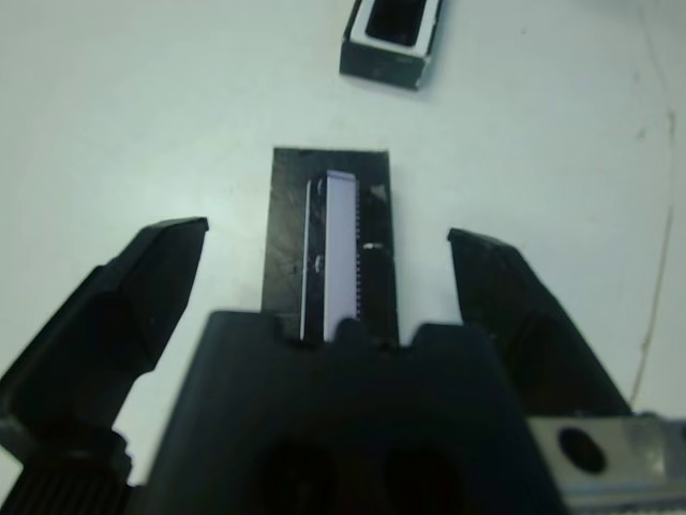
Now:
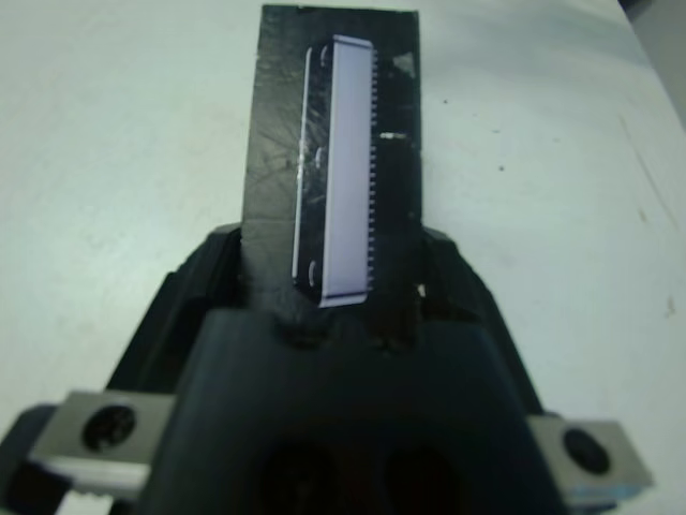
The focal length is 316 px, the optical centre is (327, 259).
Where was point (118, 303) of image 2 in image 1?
[265, 83]
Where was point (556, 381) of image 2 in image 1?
[530, 157]
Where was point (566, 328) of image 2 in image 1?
[547, 132]
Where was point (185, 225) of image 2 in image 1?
[302, 50]
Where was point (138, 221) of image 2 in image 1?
[275, 45]
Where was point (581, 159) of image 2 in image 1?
[594, 36]
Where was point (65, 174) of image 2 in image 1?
[236, 18]
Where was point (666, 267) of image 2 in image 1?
[649, 115]
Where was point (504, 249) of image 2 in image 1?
[512, 81]
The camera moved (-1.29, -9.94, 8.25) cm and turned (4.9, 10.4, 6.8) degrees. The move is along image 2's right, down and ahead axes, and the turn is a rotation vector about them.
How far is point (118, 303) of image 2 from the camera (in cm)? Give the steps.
In image 1: (265, 83)
Lens distortion: small
Without the rotation = (265, 83) rotated by (-4.9, -10.4, -6.8) degrees = (187, 120)
Shift in y = 120 - 303 = -183 px
Pixels from centre = 120 - 259 = -139 px
Depth = (focal length · move down - pixels from centre · move ahead) / shift = (316 · (-9.94) - (-139) · 8.25) / (-183) = (-3141.04 - (-1146.75)) / (-183) = -1994.29 / (-183) = 10.9 cm
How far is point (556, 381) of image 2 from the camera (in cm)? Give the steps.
In image 1: (530, 157)
Lens distortion: small
Without the rotation = (530, 157) rotated by (-4.9, -10.4, -6.8) degrees = (443, 176)
Shift in y = 176 - 381 = -205 px
Pixels from centre = 176 - 259 = -83 px
Depth = (focal length · move down - pixels from centre · move ahead) / shift = (316 · (-9.94) - (-83) · 8.25) / (-205) = (-3141.04 - (-684.75)) / (-205) = -2456.29 / (-205) = 12.0 cm
